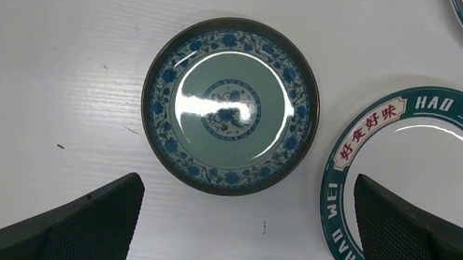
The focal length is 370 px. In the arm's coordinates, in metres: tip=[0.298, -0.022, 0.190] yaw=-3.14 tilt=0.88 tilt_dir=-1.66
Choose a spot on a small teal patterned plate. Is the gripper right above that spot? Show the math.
Small teal patterned plate: pixel (229, 105)
Spot straight below the gripper: (233, 156)
Gap right in the image ~ -0.004 m
Gap up in the image ~ 0.045 m
Image right, in the arm's axes = (cos(yaw), sin(yaw)) = (cos(-3.14), sin(-3.14)) = (-1.000, -0.002)
Image up, in the arm's axes = (-sin(yaw), cos(yaw)) = (0.002, -1.000)
Move = gap right * image right + gap up * image up = -0.004 * (-1.000, -0.002) + 0.045 * (0.002, -1.000) = (0.004, -0.045) m
New position = tip + move = (0.298, -0.022) + (0.004, -0.045) = (0.302, -0.067) m
Distance to move = sqrt(0.004**2 + (-0.045)**2) = 0.045 m
Lined up (within 0.02 m)? 0.045 >= 0.02, so no
